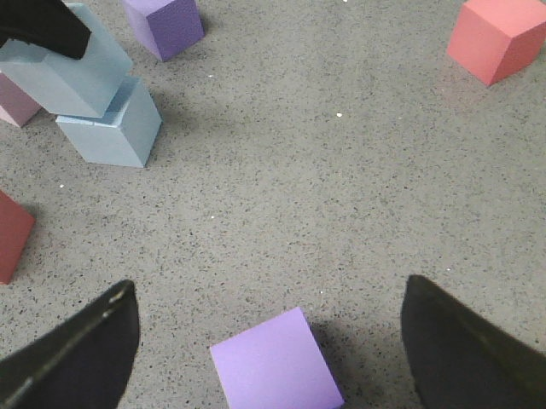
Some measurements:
(1) Check if pixel 12,101 is closer to camera than pixel 437,302. Yes or no?
Solution: no
(2) Check if pixel 51,162 is closer to camera than pixel 241,25. Yes or no?
Solution: yes
(3) Measure the straight-line distance from pixel 112,228 to pixel 494,177. Round it. Write numbers in words.
Solution: thirty-four centimetres
(4) Distance of pixel 112,228 from the lens? Round it. Write numbers in words.
Solution: thirty-seven centimetres
(5) How far is pixel 312,117 from me, looking through this camera? Round it. Write numbers in words.
Solution: forty-two centimetres
(6) How far from the camera would you say pixel 494,177 is? Round it. Write numbers in words.
Solution: thirty-seven centimetres
(7) How far are pixel 12,101 and pixel 51,162 from each other? Round it. Write numbers in words.
Solution: seven centimetres
